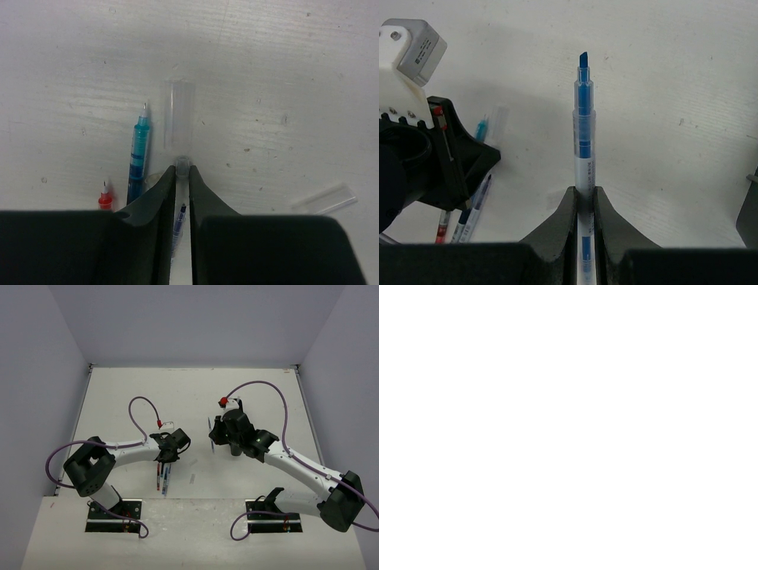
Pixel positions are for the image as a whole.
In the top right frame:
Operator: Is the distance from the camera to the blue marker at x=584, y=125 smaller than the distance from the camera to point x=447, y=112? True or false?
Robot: true
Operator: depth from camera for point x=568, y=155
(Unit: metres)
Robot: It's about 0.319 m away.
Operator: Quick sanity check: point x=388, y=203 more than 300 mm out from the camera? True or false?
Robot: false
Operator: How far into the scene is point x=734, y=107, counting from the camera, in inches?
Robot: 10.1 in.
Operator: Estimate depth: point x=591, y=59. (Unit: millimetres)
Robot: Maybe 313 mm.
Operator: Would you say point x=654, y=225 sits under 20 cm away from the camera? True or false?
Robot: false
